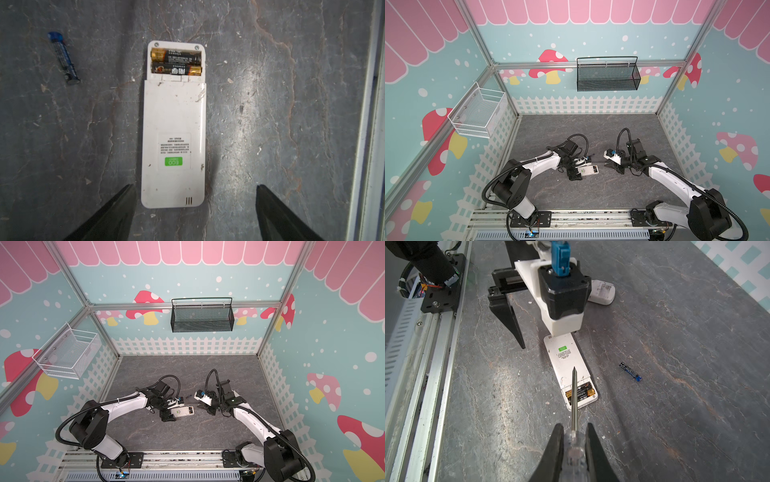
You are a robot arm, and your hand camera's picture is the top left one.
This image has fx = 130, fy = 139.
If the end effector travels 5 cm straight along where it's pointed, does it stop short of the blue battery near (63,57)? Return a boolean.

true

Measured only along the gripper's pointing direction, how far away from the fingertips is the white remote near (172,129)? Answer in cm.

3.9

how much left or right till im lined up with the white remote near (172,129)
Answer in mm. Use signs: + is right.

-18

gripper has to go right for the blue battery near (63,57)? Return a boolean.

false

